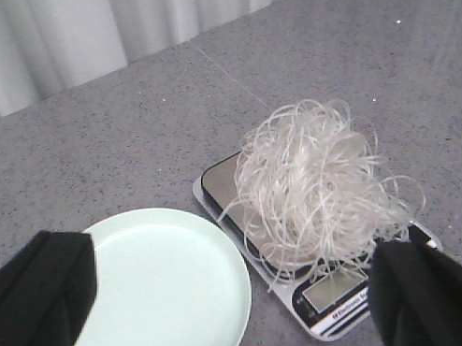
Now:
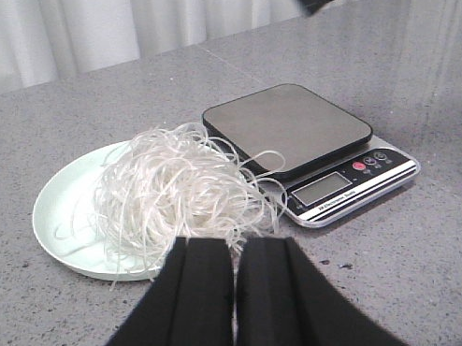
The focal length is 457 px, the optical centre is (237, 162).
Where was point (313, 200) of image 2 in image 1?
[326, 304]
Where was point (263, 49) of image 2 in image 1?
[264, 47]
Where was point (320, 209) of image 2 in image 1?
[334, 317]
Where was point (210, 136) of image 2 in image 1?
[211, 208]
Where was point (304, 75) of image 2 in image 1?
[311, 90]
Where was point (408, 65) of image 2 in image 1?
[427, 72]
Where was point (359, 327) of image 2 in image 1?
on the gripper
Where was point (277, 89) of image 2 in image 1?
hidden
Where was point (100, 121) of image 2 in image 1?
[89, 169]
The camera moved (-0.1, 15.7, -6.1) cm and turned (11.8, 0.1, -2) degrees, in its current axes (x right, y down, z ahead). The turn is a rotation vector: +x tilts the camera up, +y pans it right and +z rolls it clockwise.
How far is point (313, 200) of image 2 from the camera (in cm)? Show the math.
In image 1: (326, 304)
Lens distortion: small
Corrected for the turn = (326, 304) rotated by (-11.8, -0.1, 2) degrees = (326, 419)
Disparity in y = 419 - 200 = 219 px
Pixels from centre = 419 - 162 = 257 px
Depth = (focal length * move down - pixels from centre * move ahead) / disparity = (457 * 15.7 - 257 * (-6.1)) / 219 = (7174.9 - (-1567.7)) / 219 = 8742.6 / 219 = 39.9 cm
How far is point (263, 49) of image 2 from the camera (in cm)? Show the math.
In image 1: (264, 47)
Lens distortion: small
Corrected for the turn = (264, 47) rotated by (-11.8, -0.1, 2) degrees = (265, 144)
Disparity in y = 144 - 49 = 95 px
Pixels from centre = 144 - 162 = -18 px
Depth = (focal length * move down - pixels from centre * move ahead) / disparity = (457 * 15.7 - (-18) * (-6.1)) / 95 = (7174.9 - 109.8) / 95 = 7065.1 / 95 = 74.4 cm
